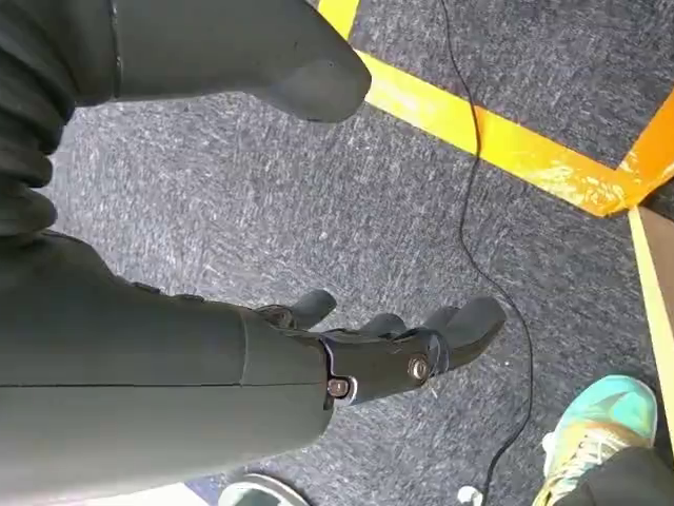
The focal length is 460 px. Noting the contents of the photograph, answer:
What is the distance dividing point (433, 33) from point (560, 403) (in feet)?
1.920

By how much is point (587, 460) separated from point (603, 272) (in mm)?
246

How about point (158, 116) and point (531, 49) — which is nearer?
point (531, 49)

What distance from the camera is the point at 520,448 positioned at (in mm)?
749

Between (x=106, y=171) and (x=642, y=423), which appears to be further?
(x=106, y=171)

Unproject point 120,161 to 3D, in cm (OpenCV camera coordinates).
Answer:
(-45.2, -19.2, 100.1)

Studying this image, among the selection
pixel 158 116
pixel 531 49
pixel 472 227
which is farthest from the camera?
pixel 158 116

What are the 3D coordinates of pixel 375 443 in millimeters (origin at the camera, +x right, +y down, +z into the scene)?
(79, 384, 911)

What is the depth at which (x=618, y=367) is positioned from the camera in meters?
0.623

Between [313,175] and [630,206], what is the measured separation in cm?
47.7

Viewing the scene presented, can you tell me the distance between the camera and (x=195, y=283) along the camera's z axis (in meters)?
1.012

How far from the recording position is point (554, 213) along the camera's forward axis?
1.981 feet

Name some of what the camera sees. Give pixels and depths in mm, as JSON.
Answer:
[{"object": "teal shoe", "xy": [601, 428], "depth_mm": 575}]

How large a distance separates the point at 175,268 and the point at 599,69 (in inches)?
34.37

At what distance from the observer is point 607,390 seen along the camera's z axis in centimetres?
61.5

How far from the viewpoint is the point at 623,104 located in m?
0.523

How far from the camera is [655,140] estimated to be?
51.8 cm

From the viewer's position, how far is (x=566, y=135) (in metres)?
0.566
